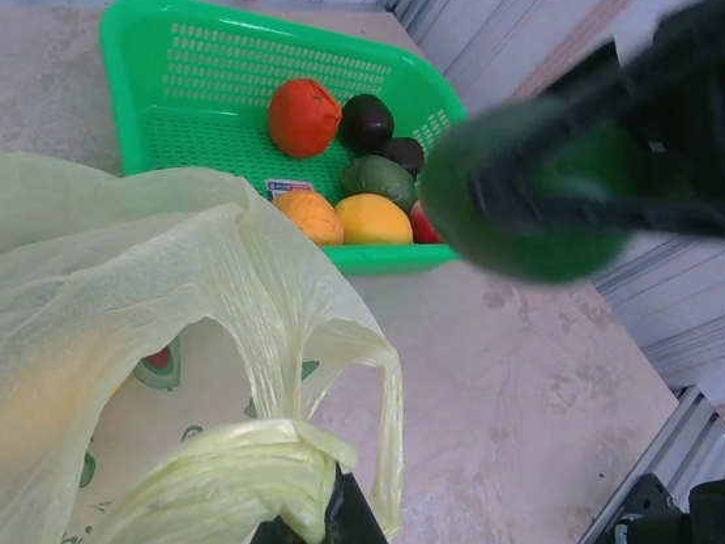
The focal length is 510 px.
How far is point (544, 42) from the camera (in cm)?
70.2
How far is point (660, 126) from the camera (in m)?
0.146
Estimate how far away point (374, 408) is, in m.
0.452
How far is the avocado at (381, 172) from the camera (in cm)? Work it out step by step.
True span: about 3.9 cm
Edge pixels: (376, 194), (386, 158)
Span in pixels = sqrt((386 - 376)^2 + (194 - 158)^2) = 37 px
Depth = focal length * true span / span in pixels = 510 * 3.9 / 37 = 53.8 cm
